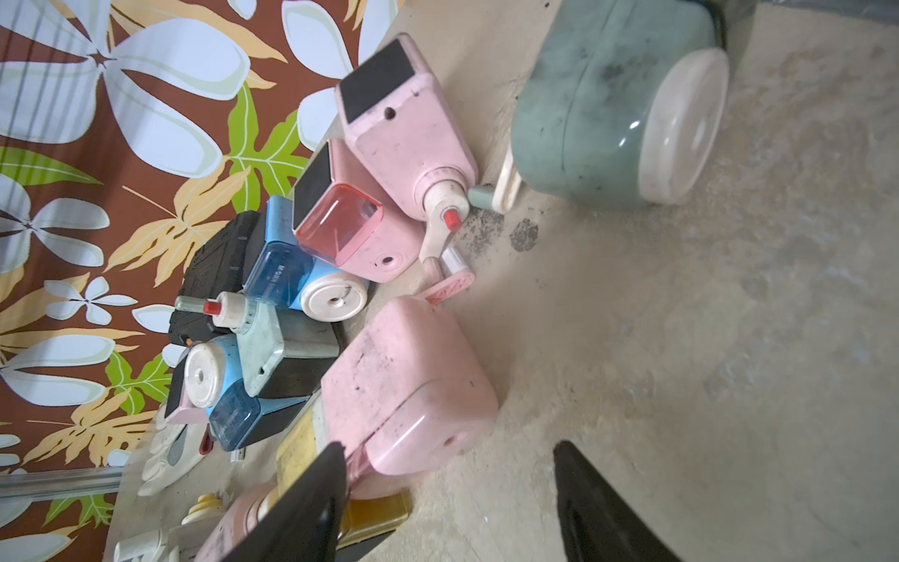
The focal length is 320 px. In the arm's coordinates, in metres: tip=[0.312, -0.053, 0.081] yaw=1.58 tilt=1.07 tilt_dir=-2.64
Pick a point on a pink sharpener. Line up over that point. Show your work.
Pink sharpener: pixel (403, 385)
Where the gripper would land: (550, 451)
Error right in the picture ≈ -0.037 m
Error up in the picture ≈ 0.024 m
Picture right, in the arm's axes = (cos(yaw), sin(yaw)) = (cos(1.58), sin(1.58)) = (-0.009, 1.000)
Picture up, in the arm's axes = (-sin(yaw), cos(yaw)) = (-1.000, -0.009)
Move = error right × picture right + error up × picture up = -0.037 × (-0.009, 1.000) + 0.024 × (-1.000, -0.009) = (-0.024, -0.037) m
New position = tip + move = (0.312, -0.053) + (-0.024, -0.037) = (0.288, -0.090) m
Length of the move = √((-0.024)² + (-0.037)²) = 0.044 m
Lined up before the move (within 0.02 m)? 0.044 ≥ 0.02, so no
